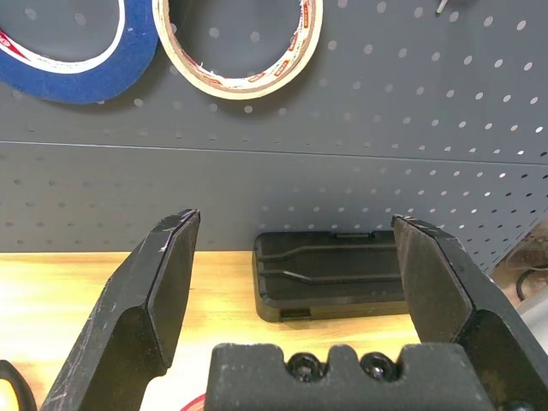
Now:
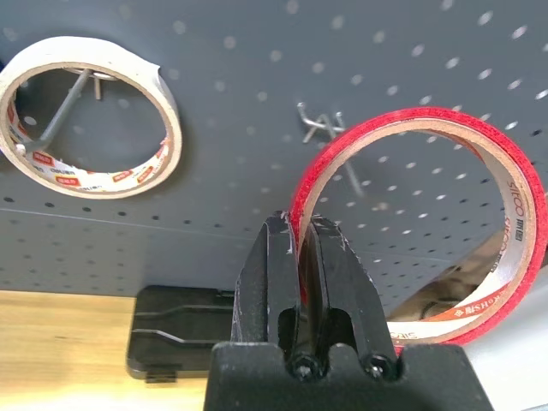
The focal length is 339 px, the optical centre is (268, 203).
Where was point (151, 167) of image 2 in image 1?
[286, 61]
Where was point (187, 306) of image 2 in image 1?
[306, 247]
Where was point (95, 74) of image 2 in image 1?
out of view
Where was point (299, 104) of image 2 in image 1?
out of view
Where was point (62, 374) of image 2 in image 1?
[197, 321]
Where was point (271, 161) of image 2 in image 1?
[399, 48]
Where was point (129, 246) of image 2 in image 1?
[248, 180]
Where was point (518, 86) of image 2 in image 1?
out of view
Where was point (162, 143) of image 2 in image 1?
[294, 35]
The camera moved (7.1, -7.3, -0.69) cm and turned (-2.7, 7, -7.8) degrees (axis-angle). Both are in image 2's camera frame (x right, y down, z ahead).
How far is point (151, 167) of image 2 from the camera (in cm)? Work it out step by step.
Match in image 1: (286, 61)
Lens distortion: small
With the camera's turn undone = (286, 61) rotated by (2.7, -7, 7.8) degrees = (265, 43)
Shift in y = 43 - 167 = -124 px
Pixels from centre = 43 - 203 = -160 px
Depth = (focal length * move down - pixels from centre * move ahead) / shift = (339 * (-7.3) - (-160) * (-0.69)) / (-124) = (-2474.7 - 110.4) / (-124) = -2585.1 / (-124) = 20.8 cm
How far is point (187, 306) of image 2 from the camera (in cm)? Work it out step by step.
Match in image 1: (306, 247)
Lens distortion: small
With the camera's turn undone = (306, 247) rotated by (2.7, -7, 7.8) degrees = (259, 233)
Shift in y = 233 - 306 = -73 px
Pixels from centre = 233 - 203 = 30 px
Depth = (focal length * move down - pixels from centre * move ahead) / shift = (339 * (-7.3) - 30 * (-0.69)) / (-73) = (-2474.7 - (-20.7)) / (-73) = -2454 / (-73) = 33.6 cm
